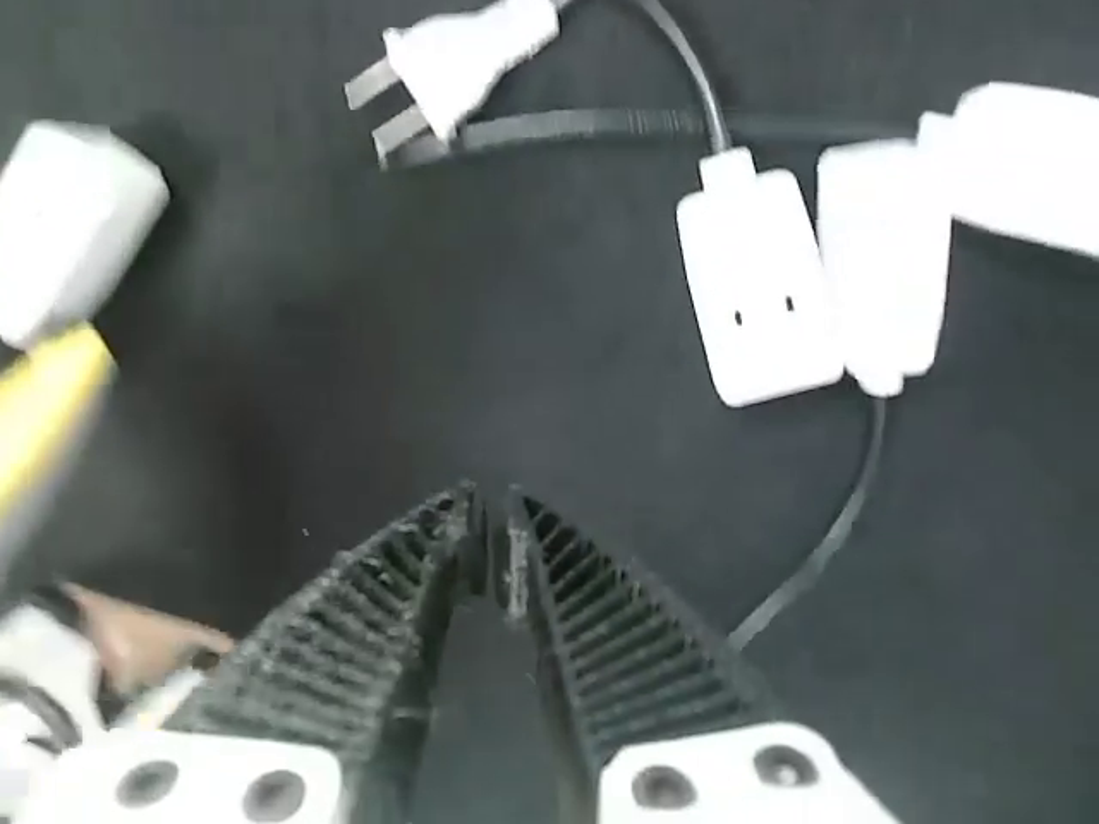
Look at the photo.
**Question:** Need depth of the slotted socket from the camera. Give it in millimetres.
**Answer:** 182 mm

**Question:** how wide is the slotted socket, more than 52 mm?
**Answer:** no

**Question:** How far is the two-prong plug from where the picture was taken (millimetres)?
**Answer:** 182 mm

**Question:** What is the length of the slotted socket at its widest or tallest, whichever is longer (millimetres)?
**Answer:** 59 mm

